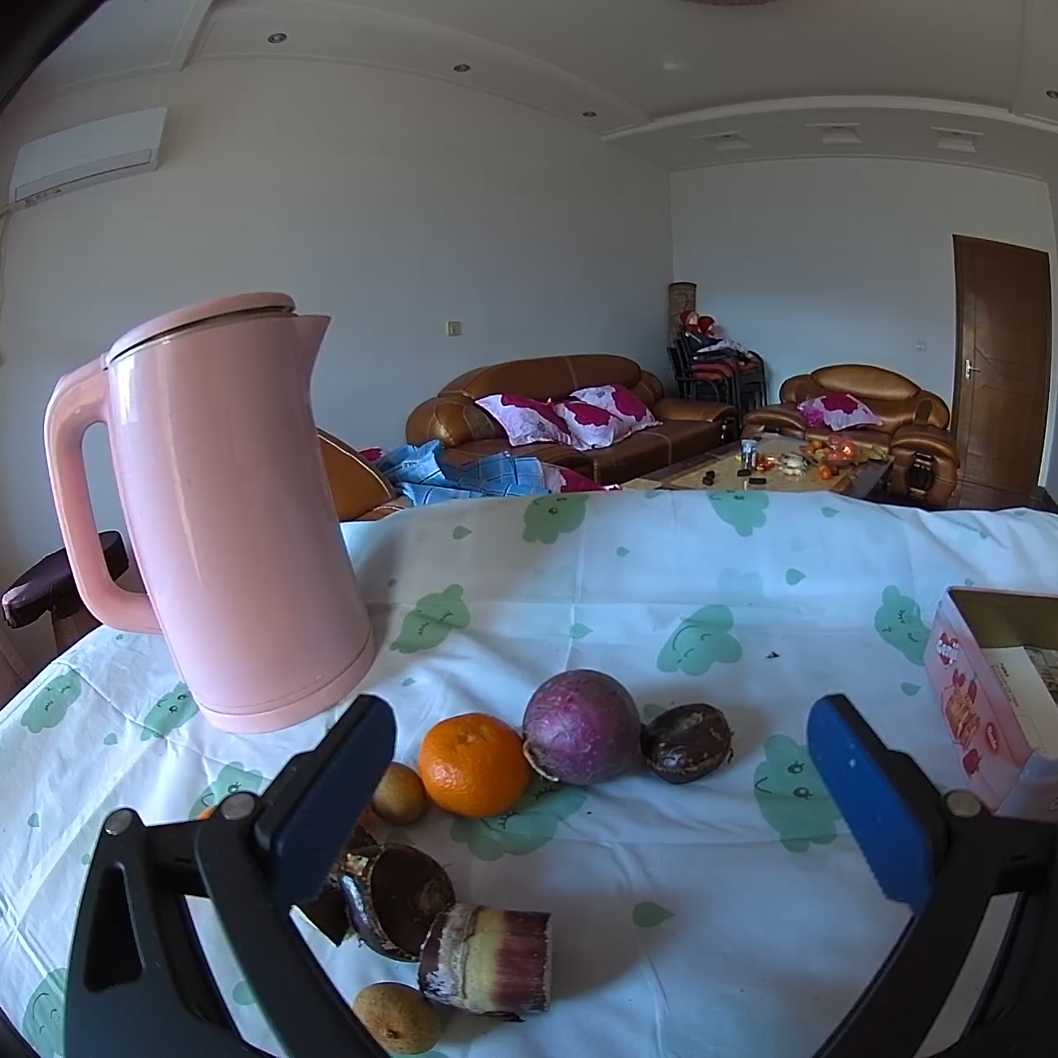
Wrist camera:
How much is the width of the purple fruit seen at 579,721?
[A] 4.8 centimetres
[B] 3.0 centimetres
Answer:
A
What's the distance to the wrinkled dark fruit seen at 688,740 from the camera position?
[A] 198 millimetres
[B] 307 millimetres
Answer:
A
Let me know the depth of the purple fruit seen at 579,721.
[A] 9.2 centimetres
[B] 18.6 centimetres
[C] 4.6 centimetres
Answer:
B
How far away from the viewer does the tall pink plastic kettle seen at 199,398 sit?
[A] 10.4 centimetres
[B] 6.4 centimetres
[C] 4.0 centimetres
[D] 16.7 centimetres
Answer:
D
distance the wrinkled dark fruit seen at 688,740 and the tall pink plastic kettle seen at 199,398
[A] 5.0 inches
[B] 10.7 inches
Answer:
B
